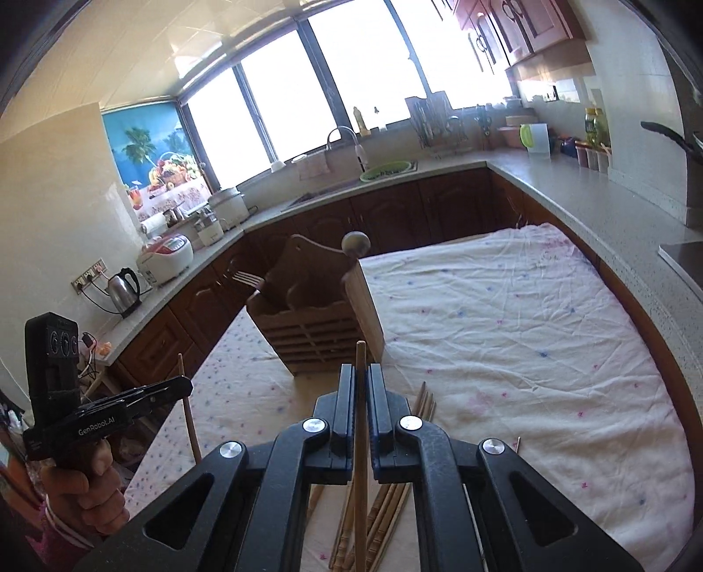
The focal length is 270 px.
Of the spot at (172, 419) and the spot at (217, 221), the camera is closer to the spot at (172, 419).
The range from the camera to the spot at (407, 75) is five feet.
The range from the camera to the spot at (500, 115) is four feet.
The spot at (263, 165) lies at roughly seven feet from the camera.
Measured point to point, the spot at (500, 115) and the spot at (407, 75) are two feet apart.
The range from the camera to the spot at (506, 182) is three feet.
